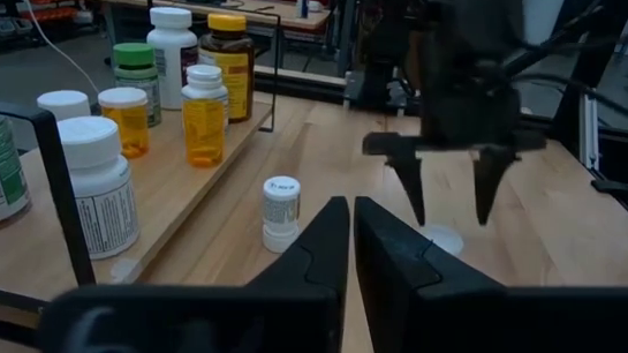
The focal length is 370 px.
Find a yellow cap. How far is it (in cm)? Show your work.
Position in the image: (222, 22)
Opposite edges: (207, 22), (246, 22)
Apparent size = 246 - 207 = 39 px
Real size ≈ 4.6 cm
Distance from the camera = focal length × real size / apparent size = 370 × 4.6 / 39 = 43.6 cm
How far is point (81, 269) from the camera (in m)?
0.210
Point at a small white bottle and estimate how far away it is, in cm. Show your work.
Position in the image: (97, 165)
Opposite edges: (86, 117), (119, 252)
Apparent size = √((119 - 86)² + (252 - 117)²) = 139 px
Real size ≈ 10.1 cm
Distance from the camera = focal length × real size / apparent size = 370 × 10.1 / 139 = 26.9 cm
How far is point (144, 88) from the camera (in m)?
0.445
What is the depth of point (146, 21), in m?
2.520
